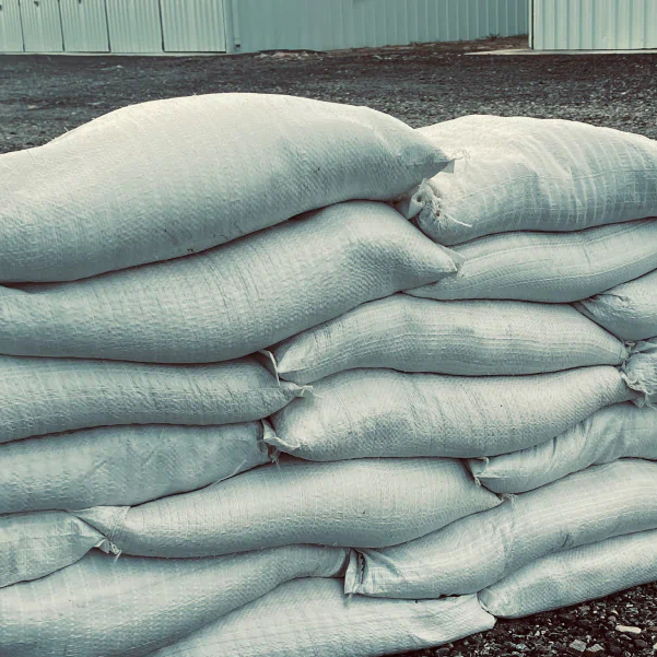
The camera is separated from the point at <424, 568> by 2.31 meters.
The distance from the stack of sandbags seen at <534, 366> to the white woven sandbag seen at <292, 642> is 0.50 meters.
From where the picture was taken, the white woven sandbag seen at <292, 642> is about 2.25 meters away.
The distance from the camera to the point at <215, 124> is 2.10 meters.
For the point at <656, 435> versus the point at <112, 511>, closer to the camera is the point at <112, 511>.
